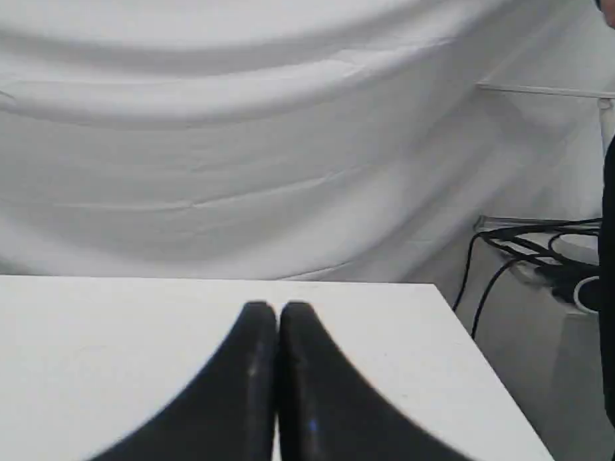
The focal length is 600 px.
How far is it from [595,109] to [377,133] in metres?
0.477

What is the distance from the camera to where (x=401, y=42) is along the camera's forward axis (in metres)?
1.060

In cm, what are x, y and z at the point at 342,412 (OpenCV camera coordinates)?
(0.4, 2.2, 7.6)

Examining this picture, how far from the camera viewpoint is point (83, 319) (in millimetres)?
590

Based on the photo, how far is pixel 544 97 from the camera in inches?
48.90

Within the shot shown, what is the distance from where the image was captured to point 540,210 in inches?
53.10

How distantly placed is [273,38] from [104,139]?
1.153 ft

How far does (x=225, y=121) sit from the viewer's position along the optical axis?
107.7 centimetres

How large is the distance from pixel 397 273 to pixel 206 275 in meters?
0.420

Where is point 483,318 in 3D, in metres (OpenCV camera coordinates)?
(0.340, 0.169, 1.203)

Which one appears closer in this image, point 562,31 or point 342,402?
point 342,402

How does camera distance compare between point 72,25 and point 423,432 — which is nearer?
point 423,432

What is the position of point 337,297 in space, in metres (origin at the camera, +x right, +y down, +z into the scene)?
(0.032, 0.074, 0.667)

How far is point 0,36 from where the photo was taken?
3.128 feet

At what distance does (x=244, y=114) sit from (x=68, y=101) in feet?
0.989

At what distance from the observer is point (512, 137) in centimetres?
126.9

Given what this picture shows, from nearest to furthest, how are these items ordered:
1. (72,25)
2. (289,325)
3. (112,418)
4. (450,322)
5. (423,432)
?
(423,432) < (289,325) < (112,418) < (450,322) < (72,25)

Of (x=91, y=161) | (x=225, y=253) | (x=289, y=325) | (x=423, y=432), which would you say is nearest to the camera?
(x=423, y=432)

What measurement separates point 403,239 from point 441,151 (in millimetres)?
208

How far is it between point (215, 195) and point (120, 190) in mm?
181

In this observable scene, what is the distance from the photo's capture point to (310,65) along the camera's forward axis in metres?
1.052

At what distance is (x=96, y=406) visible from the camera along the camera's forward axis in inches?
18.63

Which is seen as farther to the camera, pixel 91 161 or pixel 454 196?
pixel 454 196
